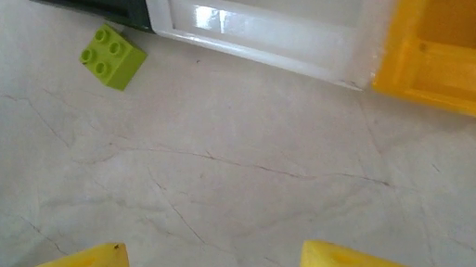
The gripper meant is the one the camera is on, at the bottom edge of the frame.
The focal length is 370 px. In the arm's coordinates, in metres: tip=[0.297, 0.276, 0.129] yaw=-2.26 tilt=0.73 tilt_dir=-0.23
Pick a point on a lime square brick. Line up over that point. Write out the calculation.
Lime square brick: at (111, 57)
Spot straight below the gripper: (291, 223)
Error right in the picture ≈ -0.107 m
Error up in the picture ≈ 0.103 m
Picture right, in the arm's axes = (cos(yaw), sin(yaw)) = (cos(-2.26), sin(-2.26)) = (-0.636, -0.772)
Picture up, in the arm's axes = (-sin(yaw), cos(yaw)) = (0.772, -0.636)
Move = error right × picture right + error up × picture up = -0.107 × (-0.636, -0.772) + 0.103 × (0.772, -0.636) = (0.148, 0.017) m
Target = tip + move = (0.297, 0.276) + (0.148, 0.017) = (0.445, 0.293) m
Length of the move = √(0.148² + 0.017²) = 0.149 m
Lined up before the move (within 0.02 m)? 0.149 ≥ 0.02, so no
